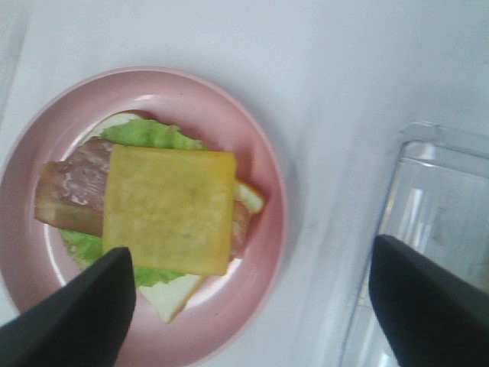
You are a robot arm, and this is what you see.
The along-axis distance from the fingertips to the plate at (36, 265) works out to 13.9 cm.
